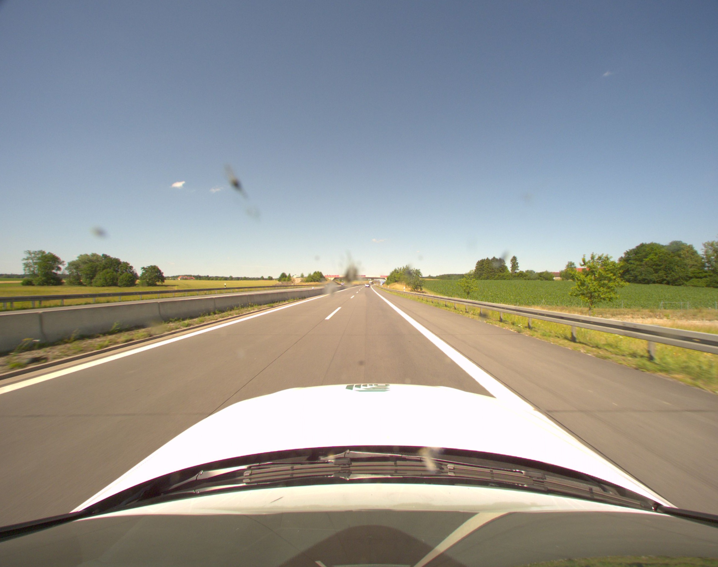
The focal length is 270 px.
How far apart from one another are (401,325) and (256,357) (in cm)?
564

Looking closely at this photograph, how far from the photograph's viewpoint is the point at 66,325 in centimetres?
690

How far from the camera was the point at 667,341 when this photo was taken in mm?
4740

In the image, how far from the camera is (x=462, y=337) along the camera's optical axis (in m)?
7.45

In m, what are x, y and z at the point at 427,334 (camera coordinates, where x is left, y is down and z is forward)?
(-1.94, 1.60, 8.18)

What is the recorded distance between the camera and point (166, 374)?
15.1 ft

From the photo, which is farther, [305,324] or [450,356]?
[305,324]

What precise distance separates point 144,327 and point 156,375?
5.68 meters

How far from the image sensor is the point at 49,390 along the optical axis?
3.93 m

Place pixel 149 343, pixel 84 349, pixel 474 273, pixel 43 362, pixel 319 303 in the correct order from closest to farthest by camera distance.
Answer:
pixel 43 362 < pixel 84 349 < pixel 149 343 < pixel 319 303 < pixel 474 273

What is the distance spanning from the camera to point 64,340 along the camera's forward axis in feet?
21.6

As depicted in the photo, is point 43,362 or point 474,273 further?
point 474,273

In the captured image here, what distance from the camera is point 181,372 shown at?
4.71 metres

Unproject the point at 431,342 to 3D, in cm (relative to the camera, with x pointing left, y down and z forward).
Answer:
(-179, 159, 716)

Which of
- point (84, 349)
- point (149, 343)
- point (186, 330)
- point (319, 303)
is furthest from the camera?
point (319, 303)

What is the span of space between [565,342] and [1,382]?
11.5 m

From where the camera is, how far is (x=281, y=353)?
591 cm

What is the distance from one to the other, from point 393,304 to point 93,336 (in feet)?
53.8

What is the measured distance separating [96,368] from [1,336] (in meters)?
2.81

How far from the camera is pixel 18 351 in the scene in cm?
567

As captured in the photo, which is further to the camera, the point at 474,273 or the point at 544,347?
the point at 474,273

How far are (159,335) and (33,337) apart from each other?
98.7 inches

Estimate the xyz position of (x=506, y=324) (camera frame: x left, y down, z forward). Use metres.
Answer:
(-5.19, 1.53, 9.79)
